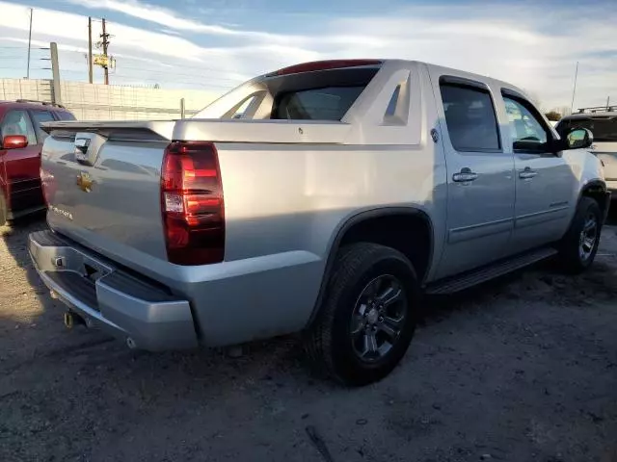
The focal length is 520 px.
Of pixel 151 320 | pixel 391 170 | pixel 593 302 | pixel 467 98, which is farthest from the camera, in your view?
pixel 593 302

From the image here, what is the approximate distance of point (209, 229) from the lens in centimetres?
222

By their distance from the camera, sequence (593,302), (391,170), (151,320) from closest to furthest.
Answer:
(151,320) < (391,170) < (593,302)

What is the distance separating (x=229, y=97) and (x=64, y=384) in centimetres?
250

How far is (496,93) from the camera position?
403cm

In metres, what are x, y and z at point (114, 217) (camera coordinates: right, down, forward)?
(-0.97, -0.07, 2.59)

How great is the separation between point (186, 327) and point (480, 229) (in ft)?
7.54

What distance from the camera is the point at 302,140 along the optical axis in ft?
8.18

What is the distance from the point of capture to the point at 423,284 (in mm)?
3496

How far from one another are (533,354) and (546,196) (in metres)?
1.54

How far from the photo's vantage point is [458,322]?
4.05 metres

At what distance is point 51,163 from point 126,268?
43.4 inches

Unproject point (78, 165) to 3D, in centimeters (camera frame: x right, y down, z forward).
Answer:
(-127, -36, 286)

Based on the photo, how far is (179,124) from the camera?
7.18 ft

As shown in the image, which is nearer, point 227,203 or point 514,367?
point 227,203

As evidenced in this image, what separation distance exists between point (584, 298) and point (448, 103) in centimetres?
243

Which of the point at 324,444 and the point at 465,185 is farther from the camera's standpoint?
the point at 465,185

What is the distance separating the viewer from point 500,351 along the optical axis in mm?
3555

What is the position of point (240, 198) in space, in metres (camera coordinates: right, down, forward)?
(-0.30, -0.14, 2.26)

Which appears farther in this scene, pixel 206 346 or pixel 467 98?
pixel 467 98

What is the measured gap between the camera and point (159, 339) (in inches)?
88.5

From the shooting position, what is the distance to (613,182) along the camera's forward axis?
7.93 meters

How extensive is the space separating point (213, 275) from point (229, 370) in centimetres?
118
